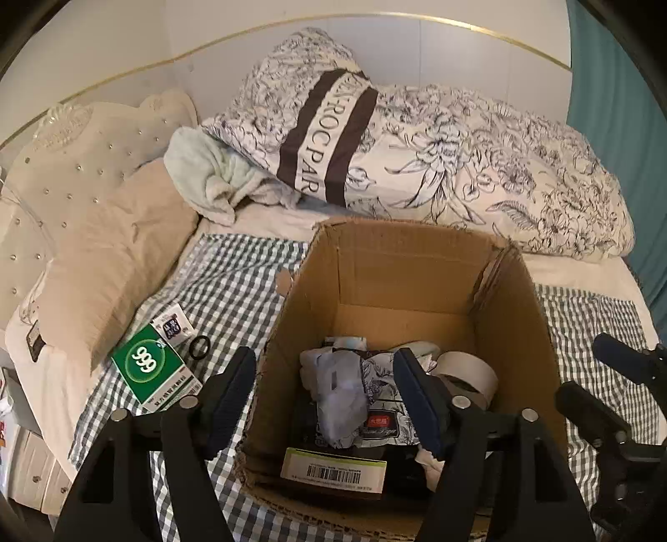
Point to a barcode label.
[333, 469]
From this vantage point, how far off is the spot at pixel [213, 164] in centimeters? No need to be exact.
52 cm.
Measure how far the spot at pixel [167, 371] and the spot at pixel [382, 185] are from each other. [centimeters] No need to be exact.
42 cm.
Where in the image do you see the checked bedspread, and how far from the camera (in centimeters)?
[234, 284], 42 cm
